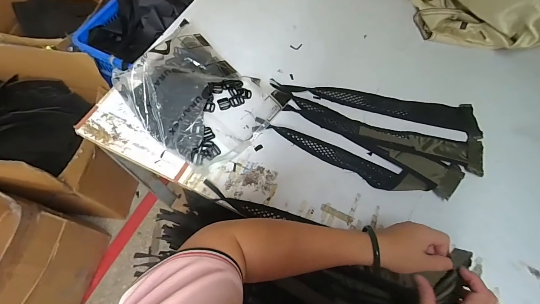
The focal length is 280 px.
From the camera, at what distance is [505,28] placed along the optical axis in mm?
703

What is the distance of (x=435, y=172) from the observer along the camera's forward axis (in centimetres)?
59.2

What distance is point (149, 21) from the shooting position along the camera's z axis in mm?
1038

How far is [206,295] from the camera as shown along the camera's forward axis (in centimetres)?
25.2

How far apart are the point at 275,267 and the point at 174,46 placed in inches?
23.32

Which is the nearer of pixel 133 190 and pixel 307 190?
pixel 307 190

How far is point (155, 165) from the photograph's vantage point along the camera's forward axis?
59.7 cm

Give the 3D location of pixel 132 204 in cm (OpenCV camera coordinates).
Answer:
(-61.9, 23.6, 127.6)

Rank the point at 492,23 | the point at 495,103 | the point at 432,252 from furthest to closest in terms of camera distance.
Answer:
1. the point at 495,103
2. the point at 492,23
3. the point at 432,252

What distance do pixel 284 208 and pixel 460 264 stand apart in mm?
301

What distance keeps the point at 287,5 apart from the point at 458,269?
29.51 inches

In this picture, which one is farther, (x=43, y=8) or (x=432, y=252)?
(x=43, y=8)

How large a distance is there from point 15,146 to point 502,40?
147.3 cm

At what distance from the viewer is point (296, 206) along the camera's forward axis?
569mm

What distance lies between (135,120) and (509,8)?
896mm

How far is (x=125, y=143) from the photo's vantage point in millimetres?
616

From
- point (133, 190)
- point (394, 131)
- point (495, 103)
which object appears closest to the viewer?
point (394, 131)

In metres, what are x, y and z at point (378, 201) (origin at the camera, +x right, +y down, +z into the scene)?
(0.225, 0.102, 0.577)

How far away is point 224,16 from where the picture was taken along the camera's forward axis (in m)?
0.823

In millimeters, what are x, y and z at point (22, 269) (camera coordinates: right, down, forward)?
(-684, 323, 782)

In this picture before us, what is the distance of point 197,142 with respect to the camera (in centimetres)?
61.9

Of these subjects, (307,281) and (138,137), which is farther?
(138,137)

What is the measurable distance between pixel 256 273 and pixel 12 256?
79.9cm
